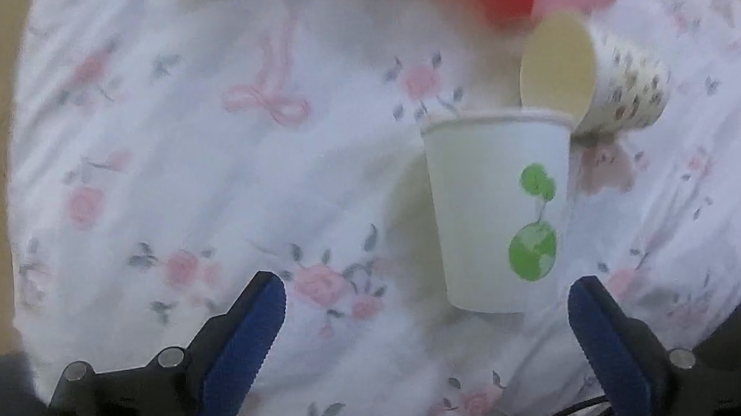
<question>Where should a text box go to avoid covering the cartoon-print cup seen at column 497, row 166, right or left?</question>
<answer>Left.</answer>
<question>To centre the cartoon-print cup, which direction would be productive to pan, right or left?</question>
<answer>Right.</answer>
